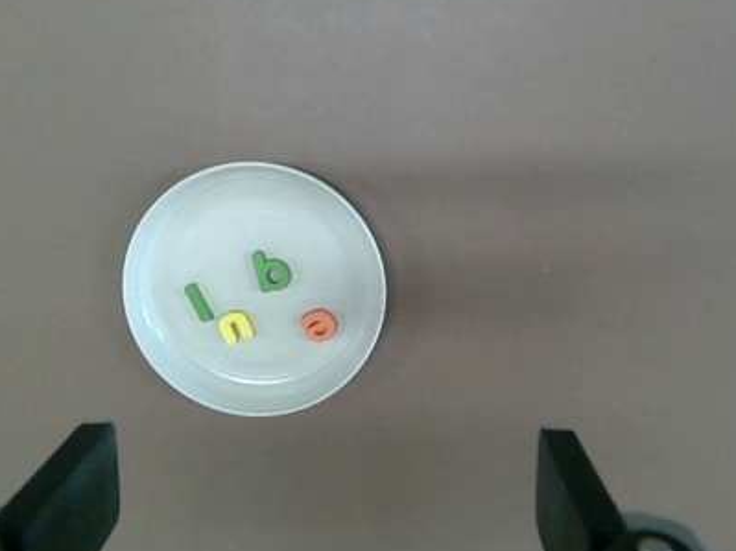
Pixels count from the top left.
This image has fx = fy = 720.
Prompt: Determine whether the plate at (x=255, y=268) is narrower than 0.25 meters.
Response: yes

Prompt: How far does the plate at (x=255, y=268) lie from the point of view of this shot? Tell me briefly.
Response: 0.549 meters, roughly.

